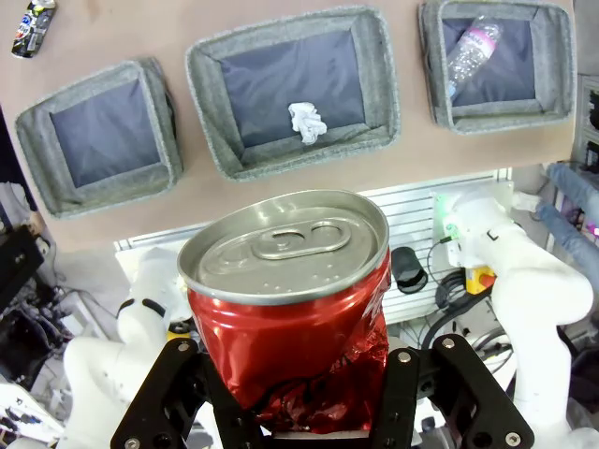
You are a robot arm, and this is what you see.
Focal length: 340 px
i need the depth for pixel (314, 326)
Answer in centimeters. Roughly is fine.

About 9 cm

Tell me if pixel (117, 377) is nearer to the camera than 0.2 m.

Nope

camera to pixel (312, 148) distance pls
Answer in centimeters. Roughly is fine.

About 55 cm

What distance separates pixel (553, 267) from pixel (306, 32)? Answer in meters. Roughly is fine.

About 0.59 m

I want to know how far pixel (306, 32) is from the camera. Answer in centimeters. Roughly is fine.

About 46 cm

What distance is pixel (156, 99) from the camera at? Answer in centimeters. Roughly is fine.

About 46 cm

